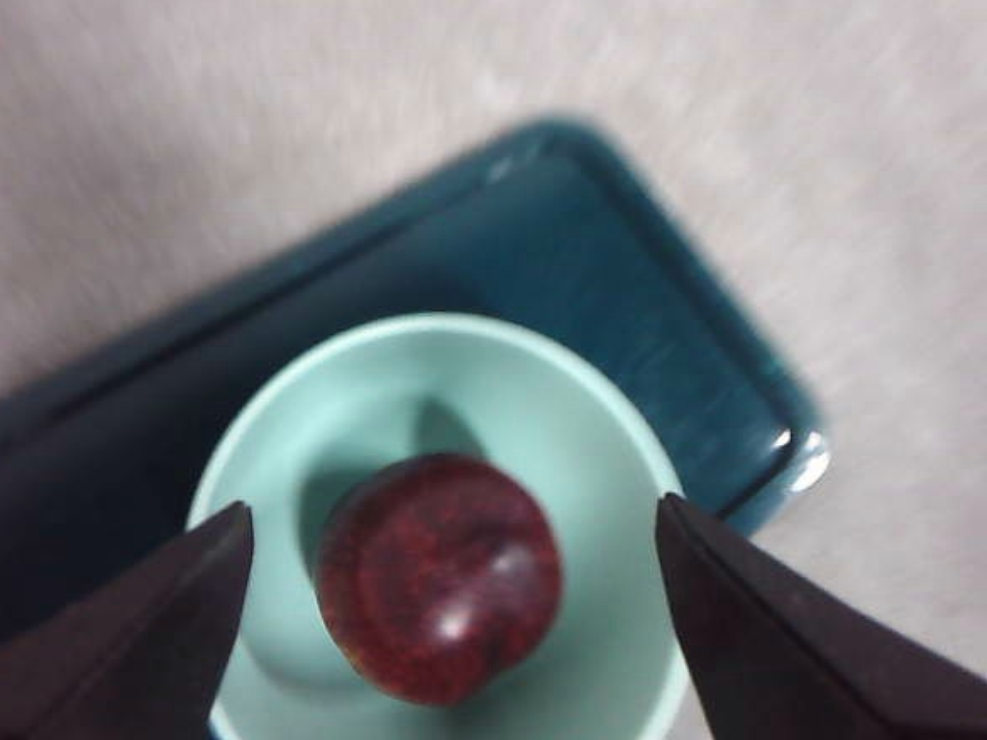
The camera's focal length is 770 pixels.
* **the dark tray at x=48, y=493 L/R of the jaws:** left
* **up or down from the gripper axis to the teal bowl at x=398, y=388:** down
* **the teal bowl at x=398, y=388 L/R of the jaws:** left
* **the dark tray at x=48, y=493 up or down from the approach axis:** down
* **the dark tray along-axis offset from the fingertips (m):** 0.081
